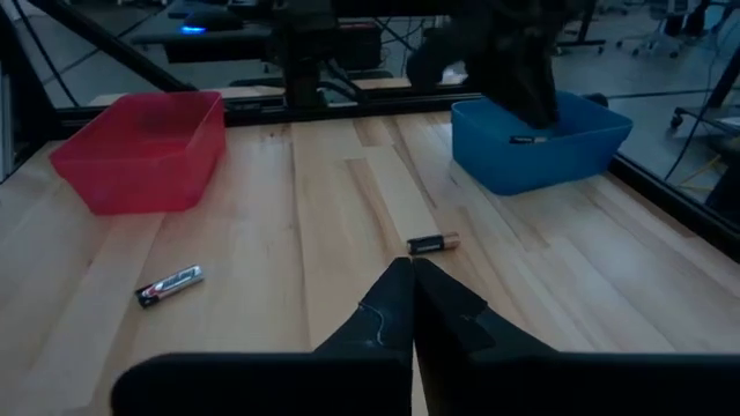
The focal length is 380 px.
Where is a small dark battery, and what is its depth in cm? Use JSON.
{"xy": [435, 243], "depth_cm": 34.2}
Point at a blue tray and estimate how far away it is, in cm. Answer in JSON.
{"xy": [515, 168], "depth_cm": 41.5}
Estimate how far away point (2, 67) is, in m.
0.459
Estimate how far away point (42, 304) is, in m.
0.295
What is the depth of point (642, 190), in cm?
42.6
